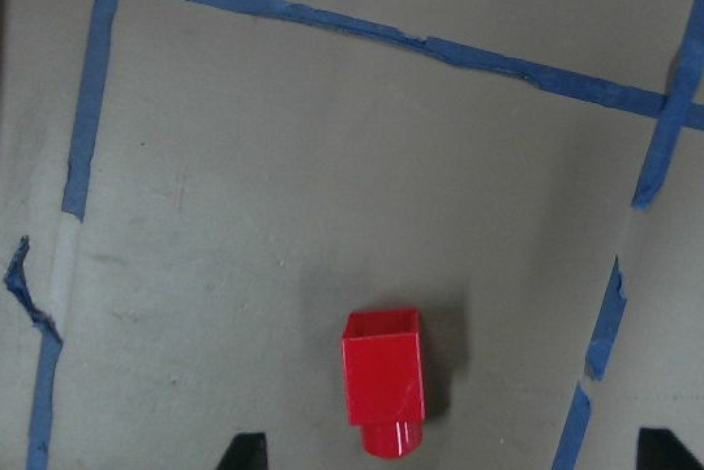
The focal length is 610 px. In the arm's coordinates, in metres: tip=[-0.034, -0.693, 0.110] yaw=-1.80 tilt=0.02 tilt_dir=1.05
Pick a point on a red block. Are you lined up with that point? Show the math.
Red block: at (380, 344)
Going straight down, the gripper lands at: (436, 330)
Error right in the image ≈ -0.023 m
Error up in the image ≈ 0.004 m
Image right, in the arm's axes = (cos(yaw), sin(yaw)) = (cos(-1.80), sin(-1.80)) = (-0.227, -0.974)
Image up, in the arm's axes = (-sin(yaw), cos(yaw)) = (0.974, -0.227)
Move = error right * image right + error up * image up = -0.023 * (-0.227, -0.974) + 0.004 * (0.974, -0.227) = (0.009, 0.021) m
Goal = tip + move = (-0.034, -0.693) + (0.009, 0.021) = (-0.025, -0.672) m
Length of the move = sqrt(0.009^2 + 0.021^2) = 0.023 m
Lined up (within 0.02 m)? 0.023 >= 0.02, so no
